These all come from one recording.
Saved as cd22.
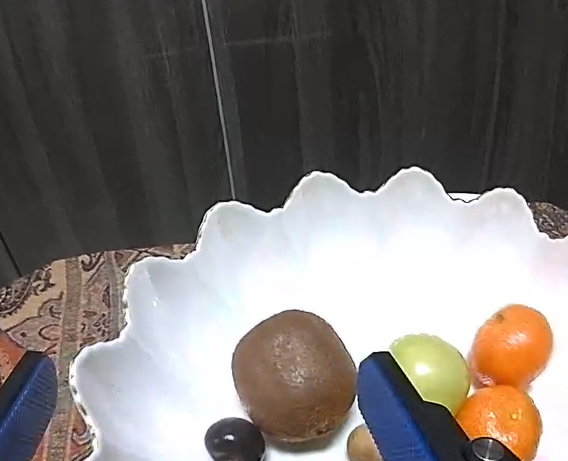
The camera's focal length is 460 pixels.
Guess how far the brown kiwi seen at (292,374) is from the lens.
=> 189 millimeters
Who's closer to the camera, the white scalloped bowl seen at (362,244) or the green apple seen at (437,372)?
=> the green apple
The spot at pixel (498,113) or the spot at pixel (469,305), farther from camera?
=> the spot at pixel (498,113)
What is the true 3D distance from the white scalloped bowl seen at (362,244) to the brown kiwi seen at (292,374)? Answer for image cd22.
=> 112 millimeters
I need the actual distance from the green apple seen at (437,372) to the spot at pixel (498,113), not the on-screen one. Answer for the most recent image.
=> 618 millimeters
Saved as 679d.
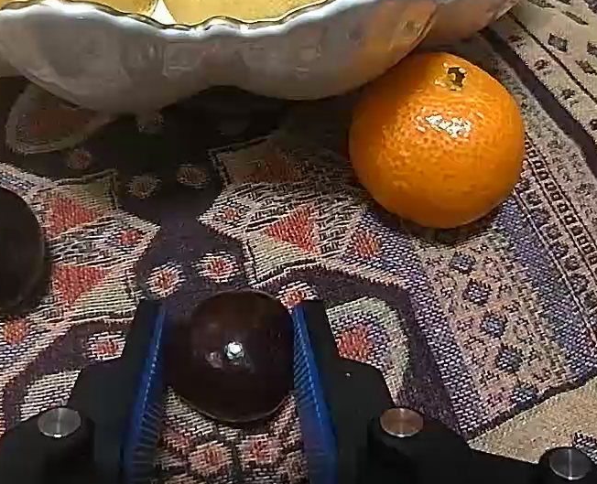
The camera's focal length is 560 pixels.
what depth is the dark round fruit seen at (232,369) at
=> 105 millimeters
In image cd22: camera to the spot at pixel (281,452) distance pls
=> 204 millimeters
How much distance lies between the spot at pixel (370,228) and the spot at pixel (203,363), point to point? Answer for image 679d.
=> 63 millimeters
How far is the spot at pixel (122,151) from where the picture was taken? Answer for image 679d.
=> 155 millimeters
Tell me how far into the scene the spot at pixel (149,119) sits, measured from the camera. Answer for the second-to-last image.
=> 599 millimeters
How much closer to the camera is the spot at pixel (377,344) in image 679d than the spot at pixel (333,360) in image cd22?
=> 64 millimeters
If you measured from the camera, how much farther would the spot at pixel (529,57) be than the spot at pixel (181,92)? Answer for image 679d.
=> 67 millimeters
